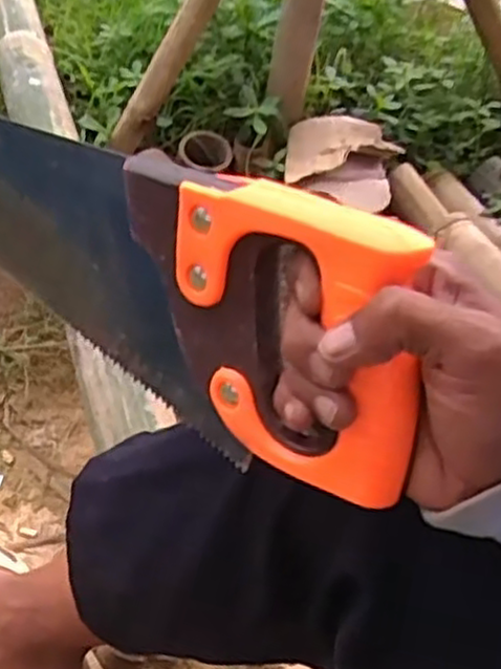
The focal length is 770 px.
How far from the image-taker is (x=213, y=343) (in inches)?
13.30

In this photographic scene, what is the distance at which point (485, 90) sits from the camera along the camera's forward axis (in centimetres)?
125.5

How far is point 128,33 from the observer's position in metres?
1.083

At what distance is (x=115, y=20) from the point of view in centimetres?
113.6

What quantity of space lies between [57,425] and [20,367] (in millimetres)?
88

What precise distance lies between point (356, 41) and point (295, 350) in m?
1.063

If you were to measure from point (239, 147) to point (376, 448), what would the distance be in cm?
81.5

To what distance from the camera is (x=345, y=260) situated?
0.922 feet

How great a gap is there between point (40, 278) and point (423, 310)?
0.230 metres

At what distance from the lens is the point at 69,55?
110.4cm

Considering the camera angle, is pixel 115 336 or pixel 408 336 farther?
pixel 115 336

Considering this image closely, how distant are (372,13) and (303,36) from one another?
0.236 metres

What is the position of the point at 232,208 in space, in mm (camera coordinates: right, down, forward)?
(-8, -49, 305)

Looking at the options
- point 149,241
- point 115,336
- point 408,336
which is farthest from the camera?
point 115,336

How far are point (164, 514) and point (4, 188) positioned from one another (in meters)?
0.206

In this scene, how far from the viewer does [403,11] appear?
127.8 centimetres

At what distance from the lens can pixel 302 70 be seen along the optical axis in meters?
1.094

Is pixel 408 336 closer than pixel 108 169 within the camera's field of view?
Yes

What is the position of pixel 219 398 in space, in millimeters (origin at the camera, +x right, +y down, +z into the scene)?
(-15, 29, 341)

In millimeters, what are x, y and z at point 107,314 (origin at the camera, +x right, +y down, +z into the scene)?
(-74, -10, 387)

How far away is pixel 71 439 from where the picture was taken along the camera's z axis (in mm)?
820

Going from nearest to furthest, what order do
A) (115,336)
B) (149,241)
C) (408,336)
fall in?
(408,336) → (149,241) → (115,336)
